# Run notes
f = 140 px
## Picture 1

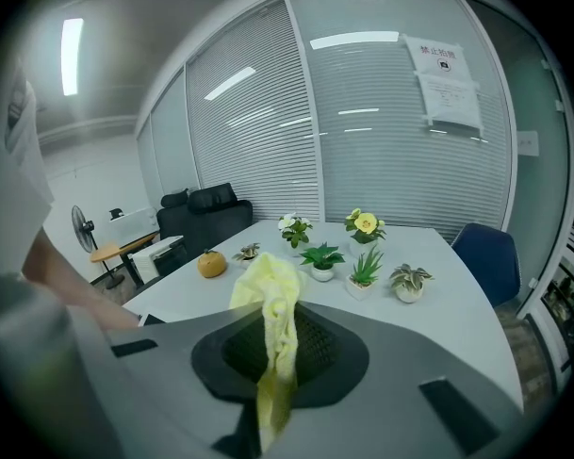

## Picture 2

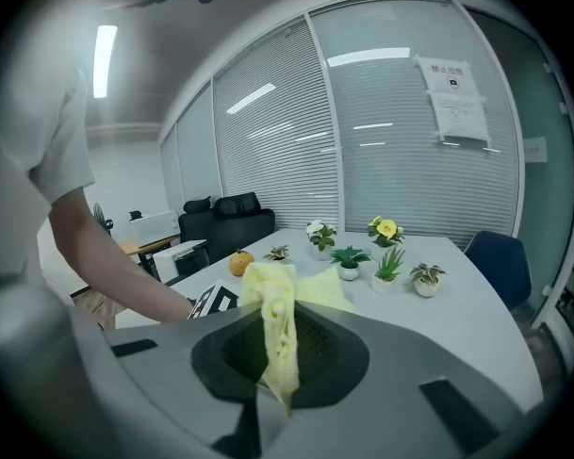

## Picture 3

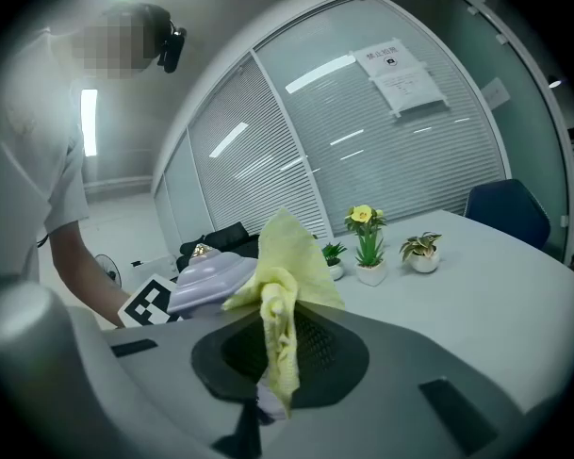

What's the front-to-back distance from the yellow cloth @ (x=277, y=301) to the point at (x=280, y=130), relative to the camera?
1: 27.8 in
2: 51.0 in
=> 1
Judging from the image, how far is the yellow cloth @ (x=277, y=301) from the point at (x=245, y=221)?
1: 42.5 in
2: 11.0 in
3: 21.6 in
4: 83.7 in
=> 1
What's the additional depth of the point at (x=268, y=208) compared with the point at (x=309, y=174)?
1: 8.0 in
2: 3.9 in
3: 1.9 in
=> 1
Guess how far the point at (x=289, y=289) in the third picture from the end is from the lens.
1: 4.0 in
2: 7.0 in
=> 1
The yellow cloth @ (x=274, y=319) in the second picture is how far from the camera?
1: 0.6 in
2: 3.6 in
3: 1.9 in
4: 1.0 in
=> 2
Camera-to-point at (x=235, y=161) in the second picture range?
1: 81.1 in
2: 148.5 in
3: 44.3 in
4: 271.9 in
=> 3
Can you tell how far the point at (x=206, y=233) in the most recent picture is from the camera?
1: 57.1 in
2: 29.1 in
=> 1
